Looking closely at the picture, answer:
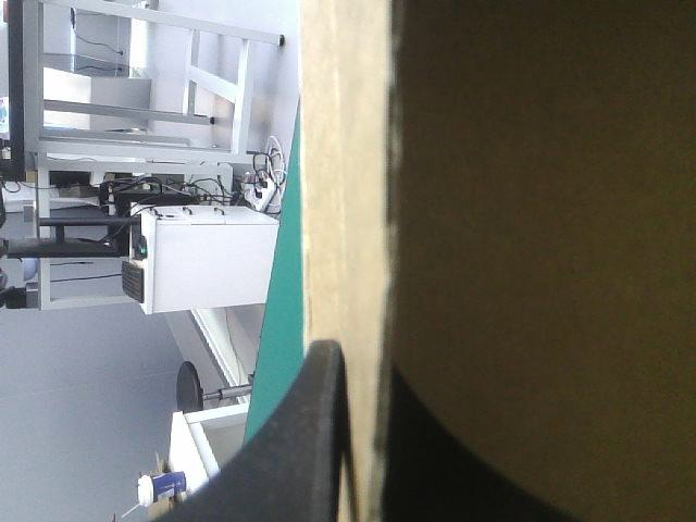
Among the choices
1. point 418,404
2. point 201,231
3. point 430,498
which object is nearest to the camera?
point 430,498

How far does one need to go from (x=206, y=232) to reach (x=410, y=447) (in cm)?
295.7

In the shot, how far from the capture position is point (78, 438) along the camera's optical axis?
329.8 cm

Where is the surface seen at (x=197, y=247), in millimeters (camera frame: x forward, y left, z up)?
(2932, 803, -71)

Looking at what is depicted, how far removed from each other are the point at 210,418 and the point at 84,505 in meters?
1.302

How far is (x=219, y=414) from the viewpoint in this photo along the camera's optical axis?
2.352 meters

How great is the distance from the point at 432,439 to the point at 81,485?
142.87 inches

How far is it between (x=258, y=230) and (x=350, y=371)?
9.795ft

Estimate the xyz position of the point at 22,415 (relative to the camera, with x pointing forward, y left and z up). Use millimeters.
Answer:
(3330, 1975, -1114)

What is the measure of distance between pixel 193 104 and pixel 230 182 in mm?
827

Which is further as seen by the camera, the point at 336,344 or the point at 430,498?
the point at 336,344

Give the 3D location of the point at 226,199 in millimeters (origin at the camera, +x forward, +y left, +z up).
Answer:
(3298, 725, 213)

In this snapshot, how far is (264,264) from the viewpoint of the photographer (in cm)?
311.5

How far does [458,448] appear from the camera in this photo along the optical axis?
7.5 cm

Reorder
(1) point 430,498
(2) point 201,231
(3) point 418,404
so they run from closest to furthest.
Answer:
(1) point 430,498
(3) point 418,404
(2) point 201,231

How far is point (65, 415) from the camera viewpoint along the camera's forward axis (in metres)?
3.397

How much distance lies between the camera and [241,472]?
7.0 centimetres

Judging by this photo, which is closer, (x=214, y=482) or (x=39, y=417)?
(x=214, y=482)

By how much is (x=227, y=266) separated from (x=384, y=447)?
303.2cm

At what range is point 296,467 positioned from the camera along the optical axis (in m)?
0.070

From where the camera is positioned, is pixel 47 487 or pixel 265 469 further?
pixel 47 487

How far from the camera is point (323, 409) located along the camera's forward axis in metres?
0.086

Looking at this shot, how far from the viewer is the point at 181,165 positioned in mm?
3207
